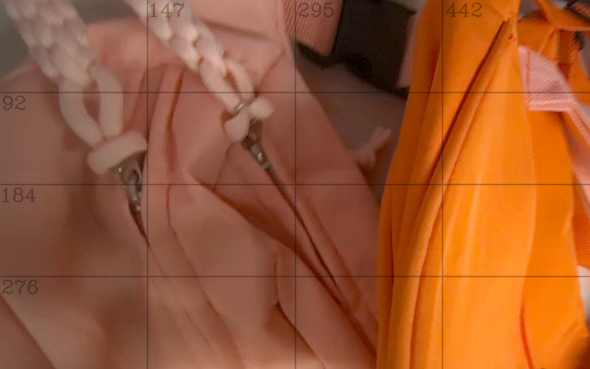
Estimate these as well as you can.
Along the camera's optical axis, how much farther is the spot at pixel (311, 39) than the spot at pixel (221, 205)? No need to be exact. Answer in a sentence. How much farther the spot at pixel (311, 39) is than the spot at pixel (221, 205) from the camera: 5cm.
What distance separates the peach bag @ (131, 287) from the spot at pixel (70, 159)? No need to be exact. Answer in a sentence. Going straight from the peach bag @ (131, 287) to the spot at pixel (70, 159) covers 4cm.
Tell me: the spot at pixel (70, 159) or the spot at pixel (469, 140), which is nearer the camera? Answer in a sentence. Looking at the spot at pixel (70, 159) and the spot at pixel (469, 140), the camera sits closer to the spot at pixel (469, 140).
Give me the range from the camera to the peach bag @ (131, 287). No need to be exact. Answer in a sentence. Measured from the camera, the peach bag @ (131, 287) is 13cm away.
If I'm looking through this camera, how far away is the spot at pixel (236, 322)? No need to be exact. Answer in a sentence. Measured from the camera, the spot at pixel (236, 322) is 14cm away.
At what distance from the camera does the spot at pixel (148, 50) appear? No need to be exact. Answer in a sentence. From the viewpoint of this photo, the spot at pixel (148, 50) is 14cm away.
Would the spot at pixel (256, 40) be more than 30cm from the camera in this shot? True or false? False.
